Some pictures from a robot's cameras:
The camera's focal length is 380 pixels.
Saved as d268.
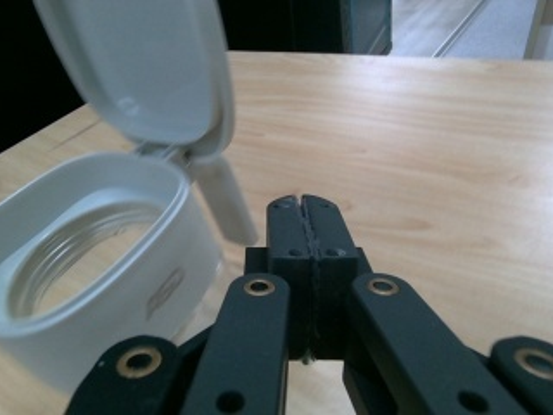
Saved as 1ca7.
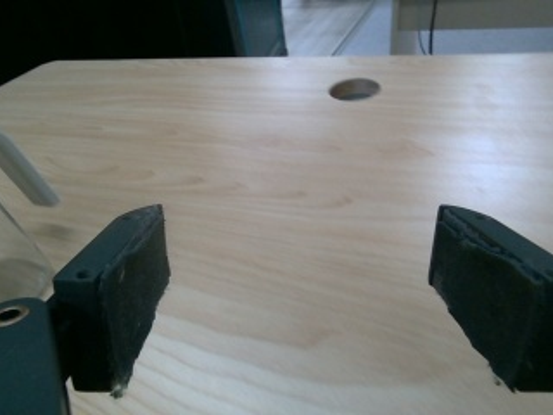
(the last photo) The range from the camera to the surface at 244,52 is 156 centimetres.
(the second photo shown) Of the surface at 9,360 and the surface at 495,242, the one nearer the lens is the surface at 9,360.
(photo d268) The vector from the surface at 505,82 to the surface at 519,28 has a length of 203 centimetres.
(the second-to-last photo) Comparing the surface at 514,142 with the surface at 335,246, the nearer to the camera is the surface at 335,246.
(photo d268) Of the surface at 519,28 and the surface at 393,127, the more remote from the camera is the surface at 519,28.
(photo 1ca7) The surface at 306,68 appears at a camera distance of 43 centimetres.
